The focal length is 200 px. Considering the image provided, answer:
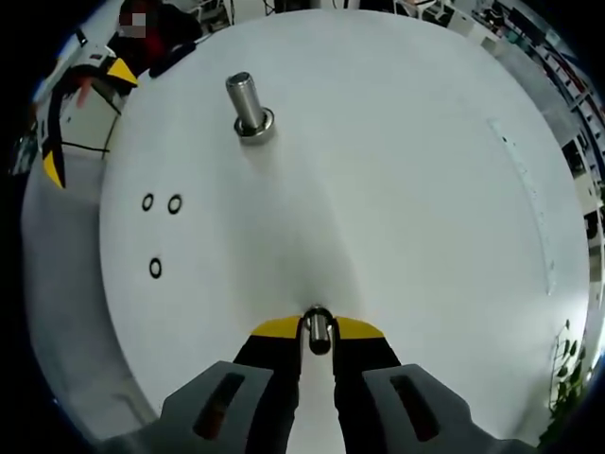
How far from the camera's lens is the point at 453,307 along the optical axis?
130 mm

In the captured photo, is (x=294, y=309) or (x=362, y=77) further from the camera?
(x=362, y=77)

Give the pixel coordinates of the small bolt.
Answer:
(319,331)

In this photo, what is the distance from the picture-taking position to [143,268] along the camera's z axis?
142mm

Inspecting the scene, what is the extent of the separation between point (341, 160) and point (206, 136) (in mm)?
135

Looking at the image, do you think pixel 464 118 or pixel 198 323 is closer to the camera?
pixel 198 323

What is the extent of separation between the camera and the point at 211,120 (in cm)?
17.1

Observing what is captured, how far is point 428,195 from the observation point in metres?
0.149

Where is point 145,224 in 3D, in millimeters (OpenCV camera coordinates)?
(-163, -7, 150)

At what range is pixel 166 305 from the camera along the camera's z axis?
0.135 metres

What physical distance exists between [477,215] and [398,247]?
0.101 metres

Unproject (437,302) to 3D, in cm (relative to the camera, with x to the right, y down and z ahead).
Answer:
(10.3, 5.7, 13.1)

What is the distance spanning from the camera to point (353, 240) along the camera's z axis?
143 millimetres

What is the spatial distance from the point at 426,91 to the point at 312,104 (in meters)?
0.158

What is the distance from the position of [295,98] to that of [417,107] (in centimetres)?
13.6

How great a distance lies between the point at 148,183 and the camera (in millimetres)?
159

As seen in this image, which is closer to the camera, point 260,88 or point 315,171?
point 315,171

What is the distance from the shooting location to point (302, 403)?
0.387ft
